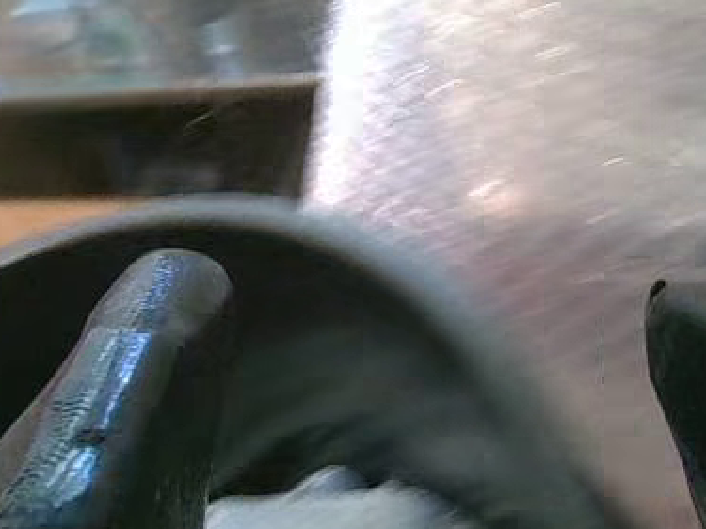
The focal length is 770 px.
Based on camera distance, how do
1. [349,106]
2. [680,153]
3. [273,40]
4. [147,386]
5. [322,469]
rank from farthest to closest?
1. [273,40]
2. [322,469]
3. [349,106]
4. [680,153]
5. [147,386]

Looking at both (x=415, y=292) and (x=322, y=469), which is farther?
(x=322, y=469)

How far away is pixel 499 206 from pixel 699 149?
54 mm

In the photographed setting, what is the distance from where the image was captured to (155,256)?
0.094 meters

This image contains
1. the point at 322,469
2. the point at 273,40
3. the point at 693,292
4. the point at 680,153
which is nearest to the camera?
the point at 693,292

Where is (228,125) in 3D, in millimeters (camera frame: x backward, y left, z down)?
(-467, 75, -85)

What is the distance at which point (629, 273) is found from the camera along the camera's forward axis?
0.694 feet

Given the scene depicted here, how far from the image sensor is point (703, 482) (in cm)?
9.1

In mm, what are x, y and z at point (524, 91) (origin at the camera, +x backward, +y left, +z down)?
(-187, -43, -43)

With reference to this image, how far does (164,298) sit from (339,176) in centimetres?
16.5

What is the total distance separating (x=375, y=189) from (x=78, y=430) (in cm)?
17.6

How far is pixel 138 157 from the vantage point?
0.507 m

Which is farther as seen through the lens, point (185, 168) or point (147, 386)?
point (185, 168)

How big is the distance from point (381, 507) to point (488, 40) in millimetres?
191

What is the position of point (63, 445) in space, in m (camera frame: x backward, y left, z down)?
(-0.064, 0.024, 0.015)

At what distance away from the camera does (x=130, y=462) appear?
0.065m

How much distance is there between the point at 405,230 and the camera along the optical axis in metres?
0.236

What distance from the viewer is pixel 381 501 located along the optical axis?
30.1 centimetres

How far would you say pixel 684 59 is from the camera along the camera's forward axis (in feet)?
0.550

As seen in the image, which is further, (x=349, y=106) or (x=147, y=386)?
(x=349, y=106)

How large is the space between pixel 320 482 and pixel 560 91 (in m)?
0.203

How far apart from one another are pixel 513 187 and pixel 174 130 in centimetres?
32.5

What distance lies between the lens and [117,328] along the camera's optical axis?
7.6 cm
